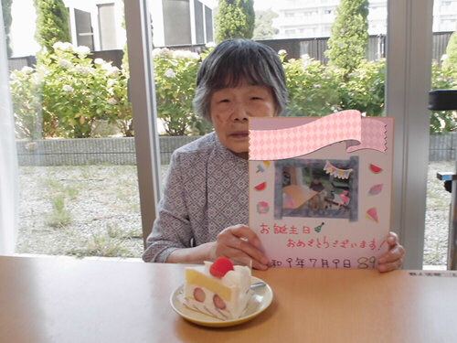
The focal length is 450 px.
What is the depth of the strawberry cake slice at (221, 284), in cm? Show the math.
Opposite edges: (183, 288), (250, 288)
True size ≈ 9.5 cm
Size in pixels = 250 - 183 = 67 px
Depth = focal length · true size / size in pixels = 450 · 9.5 / 67 = 63.8 cm
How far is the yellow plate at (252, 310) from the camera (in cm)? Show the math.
Opposite edges: (169, 303), (271, 302)
True size ≈ 14.5 cm
Size in pixels = √((271 - 169)² + (303 - 302)²) = 102 px
Depth = focal length · true size / size in pixels = 450 · 14.5 / 102 = 64.0 cm
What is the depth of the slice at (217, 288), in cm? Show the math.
Opposite edges: (183, 288), (250, 288)
True size ≈ 9.5 cm
Size in pixels = 250 - 183 = 67 px
Depth = focal length · true size / size in pixels = 450 · 9.5 / 67 = 63.8 cm
